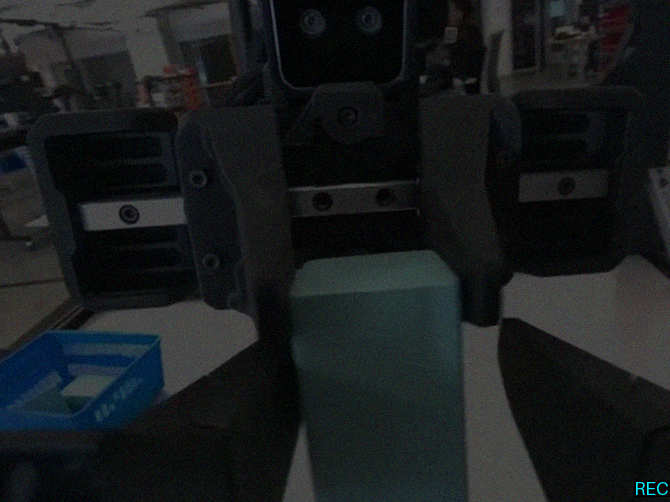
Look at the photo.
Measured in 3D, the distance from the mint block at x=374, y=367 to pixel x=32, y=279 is 3.7 meters.
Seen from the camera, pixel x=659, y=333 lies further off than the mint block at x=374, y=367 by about 0.3 meters.
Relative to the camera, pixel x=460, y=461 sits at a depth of 0.1 meters.
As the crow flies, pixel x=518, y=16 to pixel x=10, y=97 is 4.1 meters.
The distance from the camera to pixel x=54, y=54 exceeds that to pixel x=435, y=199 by 4.2 meters.
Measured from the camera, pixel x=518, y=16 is 3.9 meters away.
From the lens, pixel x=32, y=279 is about 3.2 meters away.
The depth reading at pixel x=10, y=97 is 3.7 meters.
